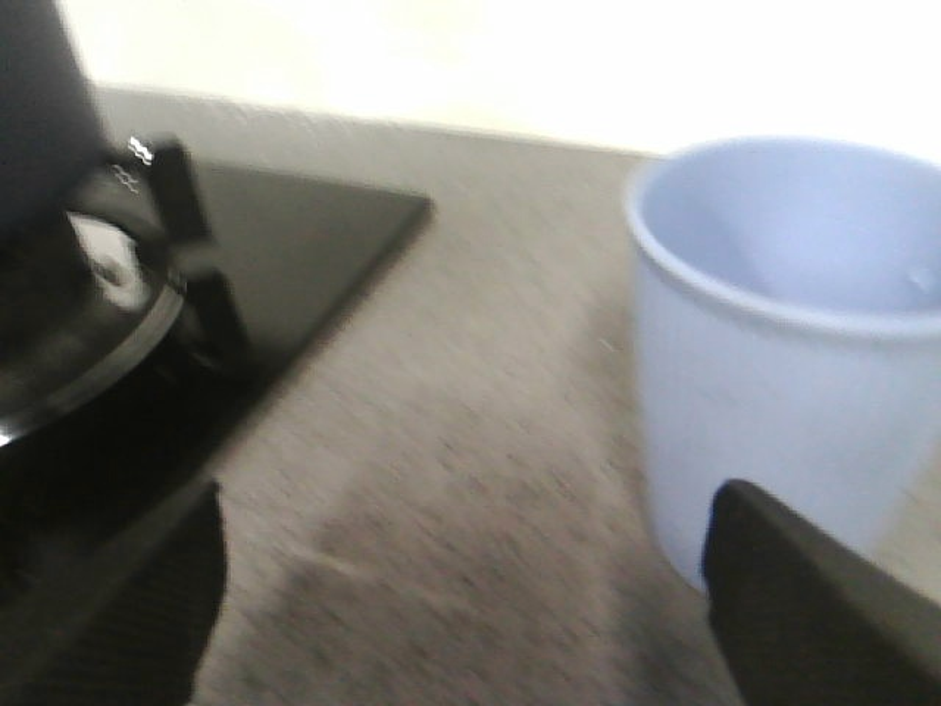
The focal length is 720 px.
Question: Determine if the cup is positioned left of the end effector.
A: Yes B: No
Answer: B

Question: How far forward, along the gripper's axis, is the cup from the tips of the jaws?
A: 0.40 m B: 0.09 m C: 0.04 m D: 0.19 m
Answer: B

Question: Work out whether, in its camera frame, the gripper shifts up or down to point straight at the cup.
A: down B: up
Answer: B

